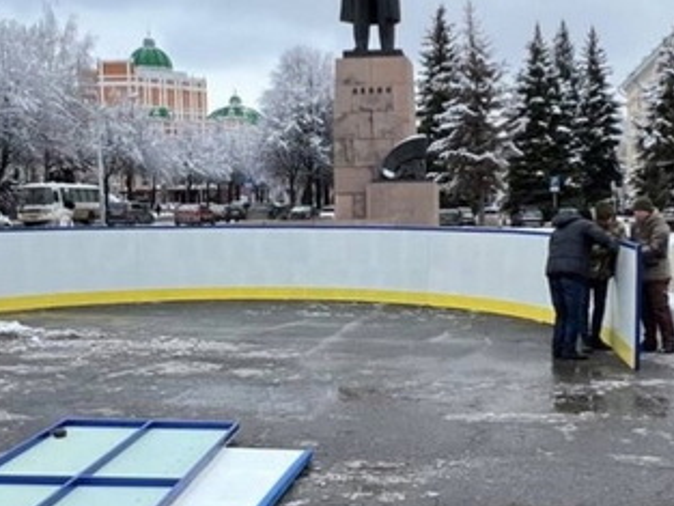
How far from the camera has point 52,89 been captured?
48.7 meters

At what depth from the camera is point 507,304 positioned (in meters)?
14.6

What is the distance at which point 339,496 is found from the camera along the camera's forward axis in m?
5.87

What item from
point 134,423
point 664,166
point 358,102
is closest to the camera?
point 134,423

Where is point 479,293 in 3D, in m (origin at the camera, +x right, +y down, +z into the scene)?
(2.32, 0.67, 15.32)

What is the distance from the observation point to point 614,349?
1090cm

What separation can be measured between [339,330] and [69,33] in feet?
147

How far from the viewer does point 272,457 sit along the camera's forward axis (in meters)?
6.58

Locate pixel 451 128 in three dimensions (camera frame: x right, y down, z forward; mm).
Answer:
(6141, -6625, 50484)

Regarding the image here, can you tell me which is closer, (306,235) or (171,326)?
(171,326)

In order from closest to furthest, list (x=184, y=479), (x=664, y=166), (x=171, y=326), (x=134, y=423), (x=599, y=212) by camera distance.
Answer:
(x=184, y=479) < (x=134, y=423) < (x=599, y=212) < (x=171, y=326) < (x=664, y=166)

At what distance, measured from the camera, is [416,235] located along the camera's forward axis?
16573 mm

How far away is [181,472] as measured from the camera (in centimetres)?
605

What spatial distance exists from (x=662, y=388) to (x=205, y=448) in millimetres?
4595

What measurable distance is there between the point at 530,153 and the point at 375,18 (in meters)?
30.8

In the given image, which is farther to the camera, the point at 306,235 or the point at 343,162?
the point at 343,162

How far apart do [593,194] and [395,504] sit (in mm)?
49447

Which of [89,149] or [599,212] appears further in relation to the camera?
[89,149]

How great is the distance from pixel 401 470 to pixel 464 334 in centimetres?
650

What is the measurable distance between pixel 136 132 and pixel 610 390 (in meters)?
64.0

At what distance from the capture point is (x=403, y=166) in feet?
65.9

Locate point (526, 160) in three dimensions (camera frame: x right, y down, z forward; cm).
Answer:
(1009, -489, 4991)

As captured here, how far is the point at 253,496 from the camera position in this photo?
5.74m
